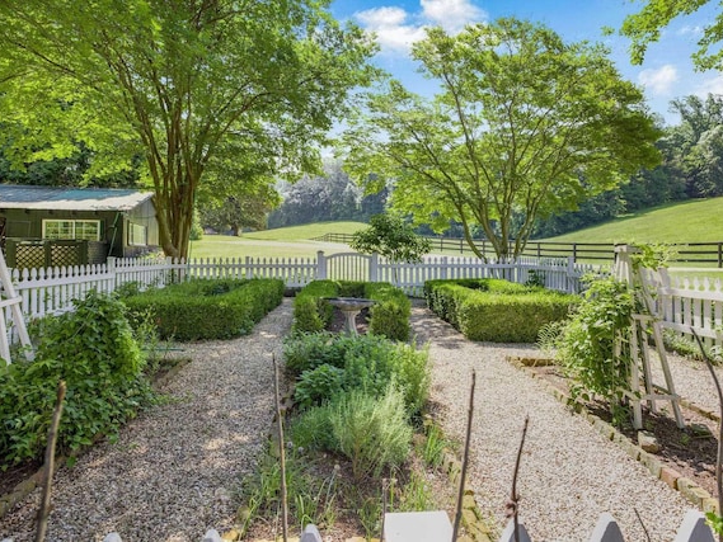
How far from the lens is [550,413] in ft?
12.0

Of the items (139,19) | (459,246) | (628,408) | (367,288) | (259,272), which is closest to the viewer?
(628,408)

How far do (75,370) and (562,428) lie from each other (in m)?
3.55

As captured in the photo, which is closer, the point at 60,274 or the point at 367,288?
the point at 60,274

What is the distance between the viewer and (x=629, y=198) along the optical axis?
126ft

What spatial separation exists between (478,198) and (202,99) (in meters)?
8.00

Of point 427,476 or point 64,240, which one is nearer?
point 427,476

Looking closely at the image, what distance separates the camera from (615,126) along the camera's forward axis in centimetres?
1044

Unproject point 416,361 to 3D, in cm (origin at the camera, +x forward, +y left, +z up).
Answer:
(396, -51, -84)

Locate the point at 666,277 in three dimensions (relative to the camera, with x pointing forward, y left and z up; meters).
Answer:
(5.76, -4.19, -0.09)

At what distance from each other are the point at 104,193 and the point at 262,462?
1646cm

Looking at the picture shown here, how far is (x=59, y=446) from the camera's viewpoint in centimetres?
274

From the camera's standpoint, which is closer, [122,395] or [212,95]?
[122,395]

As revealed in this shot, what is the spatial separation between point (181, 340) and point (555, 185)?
11.8m

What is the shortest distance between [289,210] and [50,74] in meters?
46.9

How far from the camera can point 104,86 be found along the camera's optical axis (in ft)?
27.6

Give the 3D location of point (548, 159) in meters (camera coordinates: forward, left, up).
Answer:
(11.99, -5.31, 3.17)

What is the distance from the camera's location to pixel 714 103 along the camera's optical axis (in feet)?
148

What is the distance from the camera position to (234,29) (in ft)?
29.2

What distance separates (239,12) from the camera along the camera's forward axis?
8.87 meters

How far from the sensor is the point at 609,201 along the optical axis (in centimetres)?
3763

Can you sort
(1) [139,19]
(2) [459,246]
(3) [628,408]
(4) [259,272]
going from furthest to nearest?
(2) [459,246] > (4) [259,272] > (1) [139,19] > (3) [628,408]

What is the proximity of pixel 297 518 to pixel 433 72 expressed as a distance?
37.0 ft
